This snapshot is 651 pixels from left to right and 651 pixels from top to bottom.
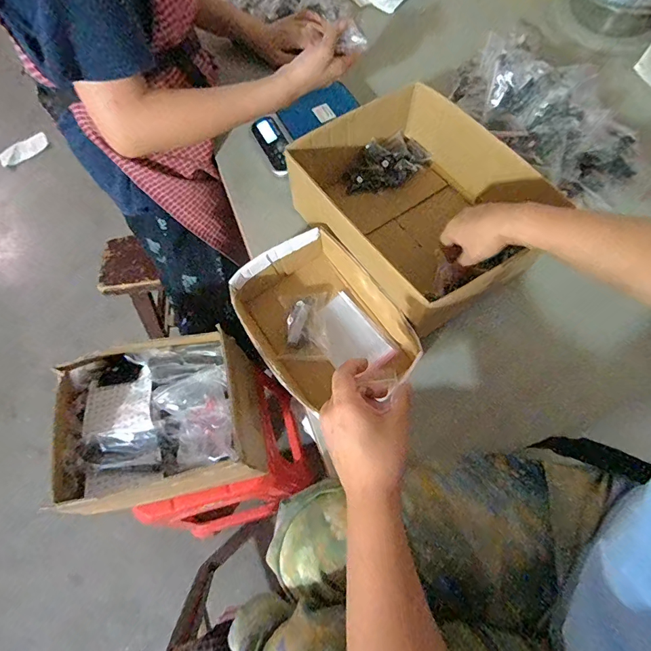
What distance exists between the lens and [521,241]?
0.451 m

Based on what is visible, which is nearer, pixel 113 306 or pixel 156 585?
pixel 156 585

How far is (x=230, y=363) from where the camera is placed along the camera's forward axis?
2.364 ft

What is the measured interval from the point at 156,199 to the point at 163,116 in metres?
0.213

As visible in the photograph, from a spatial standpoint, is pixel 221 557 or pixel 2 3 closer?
pixel 2 3

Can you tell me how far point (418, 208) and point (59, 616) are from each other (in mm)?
1656

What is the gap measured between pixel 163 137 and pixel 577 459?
2.237 feet

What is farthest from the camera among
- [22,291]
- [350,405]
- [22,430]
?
[22,291]

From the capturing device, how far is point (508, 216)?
1.535ft

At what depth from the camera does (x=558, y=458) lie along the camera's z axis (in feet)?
1.569

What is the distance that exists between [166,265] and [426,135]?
0.590 m

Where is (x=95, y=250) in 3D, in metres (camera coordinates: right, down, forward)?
(-1.195, -0.389, 2.089)

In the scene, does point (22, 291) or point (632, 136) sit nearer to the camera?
point (632, 136)

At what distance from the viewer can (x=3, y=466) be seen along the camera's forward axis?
5.356 ft

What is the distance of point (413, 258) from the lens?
25.75 inches

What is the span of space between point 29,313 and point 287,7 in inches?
67.77

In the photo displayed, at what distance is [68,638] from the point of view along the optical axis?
1293mm

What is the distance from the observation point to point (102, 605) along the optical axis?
1.314m

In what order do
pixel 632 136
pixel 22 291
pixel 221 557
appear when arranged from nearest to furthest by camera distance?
pixel 632 136, pixel 221 557, pixel 22 291

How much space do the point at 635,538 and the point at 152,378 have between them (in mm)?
709

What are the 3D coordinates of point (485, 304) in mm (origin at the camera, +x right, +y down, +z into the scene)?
(237, -32, 597)

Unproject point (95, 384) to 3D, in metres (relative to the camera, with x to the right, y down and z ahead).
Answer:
(-0.447, 0.114, 0.780)

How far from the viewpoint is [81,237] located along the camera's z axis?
6.817ft
